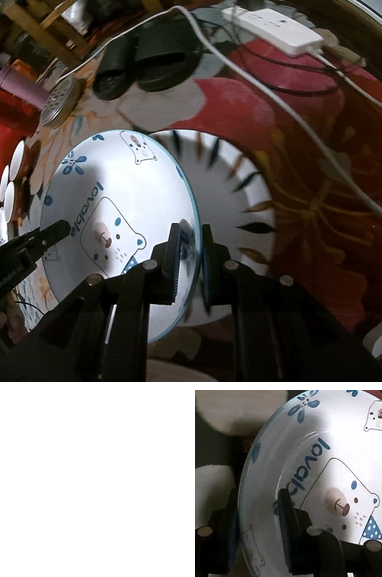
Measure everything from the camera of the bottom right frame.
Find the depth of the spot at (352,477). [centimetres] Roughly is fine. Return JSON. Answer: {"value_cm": 16}
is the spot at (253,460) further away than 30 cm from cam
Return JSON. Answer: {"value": false}
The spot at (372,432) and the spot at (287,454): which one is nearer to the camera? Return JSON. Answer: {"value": "spot at (287,454)"}
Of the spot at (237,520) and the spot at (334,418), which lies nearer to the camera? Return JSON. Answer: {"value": "spot at (237,520)"}
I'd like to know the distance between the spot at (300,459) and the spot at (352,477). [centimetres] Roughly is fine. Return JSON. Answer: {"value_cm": 5}
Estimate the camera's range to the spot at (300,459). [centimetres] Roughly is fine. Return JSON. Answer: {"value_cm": 14}
